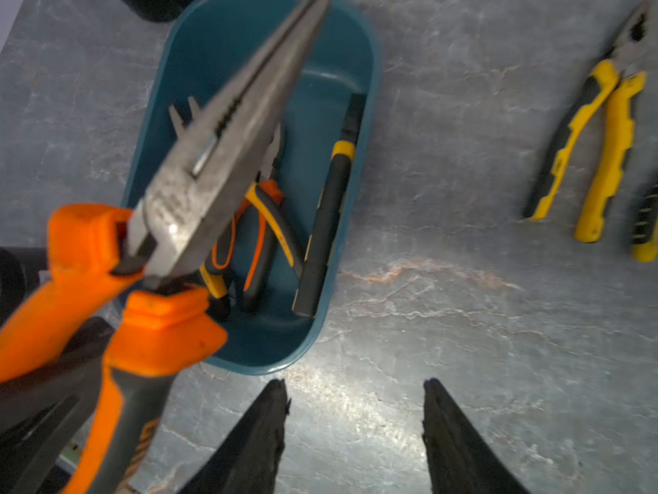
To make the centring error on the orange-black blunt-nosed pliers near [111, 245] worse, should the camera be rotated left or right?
right
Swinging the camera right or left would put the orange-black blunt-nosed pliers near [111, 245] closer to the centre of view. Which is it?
left
